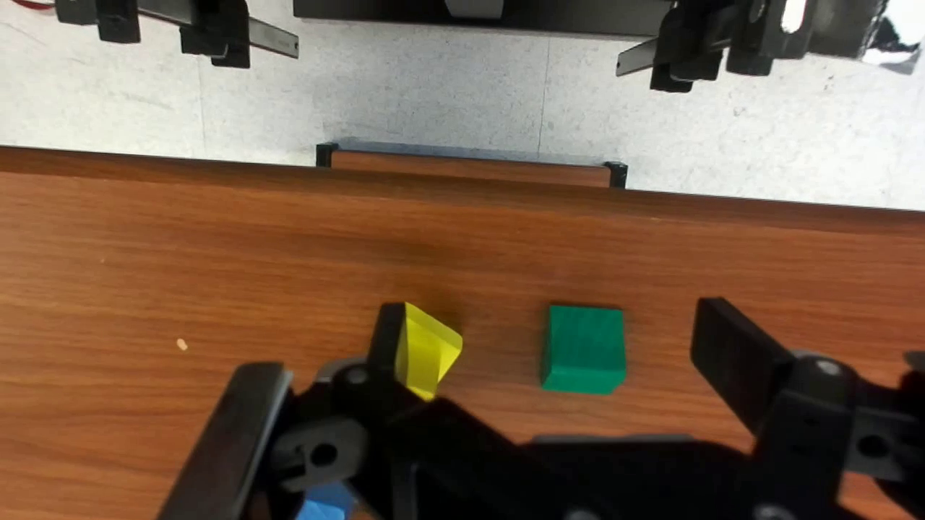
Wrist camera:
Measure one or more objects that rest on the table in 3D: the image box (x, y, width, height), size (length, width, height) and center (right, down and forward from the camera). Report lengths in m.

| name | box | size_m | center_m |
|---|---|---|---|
| green cube | [541, 306, 86, 88] | [0.031, 0.030, 0.022] | [0.047, 0.036, 0.210] |

